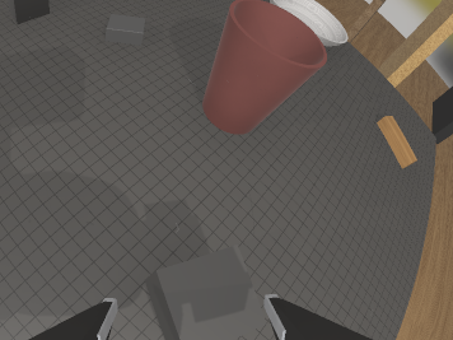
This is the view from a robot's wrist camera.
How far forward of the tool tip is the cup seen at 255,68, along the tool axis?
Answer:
~6.1 cm
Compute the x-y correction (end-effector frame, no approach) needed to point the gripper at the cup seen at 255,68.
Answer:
Right 4.2 cm; up 12.5 cm
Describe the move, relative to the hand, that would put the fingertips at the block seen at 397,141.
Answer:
Right 28.0 cm; up 9.3 cm; forward 19.7 cm
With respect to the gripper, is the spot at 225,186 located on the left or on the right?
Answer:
Right
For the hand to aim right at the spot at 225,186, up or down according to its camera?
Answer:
Up
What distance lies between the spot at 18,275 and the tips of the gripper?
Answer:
~11.4 cm
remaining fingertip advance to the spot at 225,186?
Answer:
~10.3 cm
